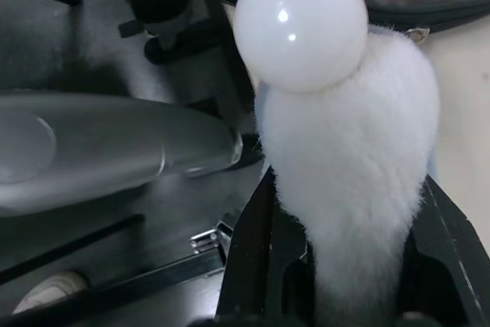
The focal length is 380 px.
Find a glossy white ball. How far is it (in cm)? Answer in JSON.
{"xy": [300, 21], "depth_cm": 5.8}
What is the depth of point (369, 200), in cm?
6.3
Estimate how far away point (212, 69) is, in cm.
85.9
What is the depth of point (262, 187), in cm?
7.2
